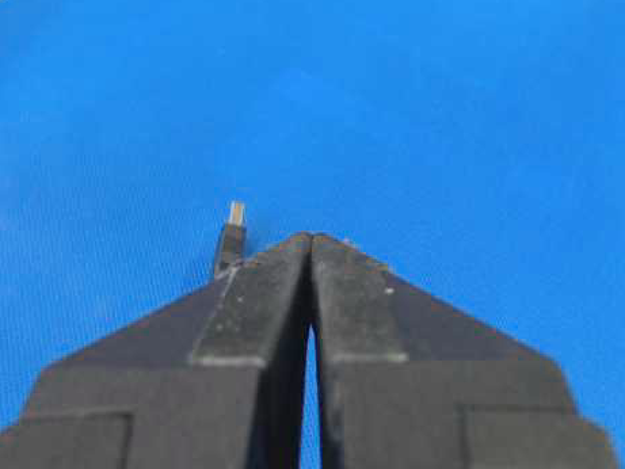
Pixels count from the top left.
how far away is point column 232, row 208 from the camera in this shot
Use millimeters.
roughly 289 millimeters
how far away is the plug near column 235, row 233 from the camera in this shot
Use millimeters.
roughly 278 millimeters
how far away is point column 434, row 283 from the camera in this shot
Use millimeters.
roughly 294 millimeters
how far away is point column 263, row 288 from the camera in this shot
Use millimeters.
roughly 121 millimeters
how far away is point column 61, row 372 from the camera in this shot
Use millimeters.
roughly 91 millimeters
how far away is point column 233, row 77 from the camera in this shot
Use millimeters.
roughly 334 millimeters
